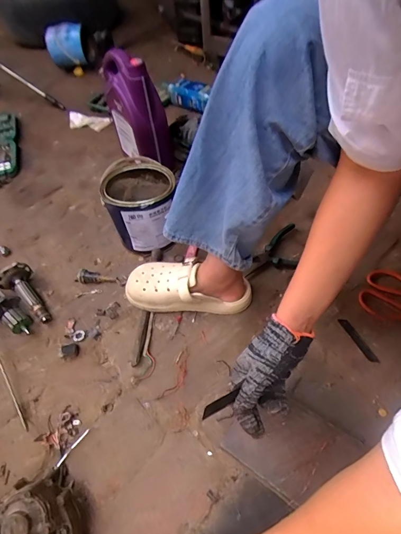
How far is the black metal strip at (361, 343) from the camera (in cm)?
64.2
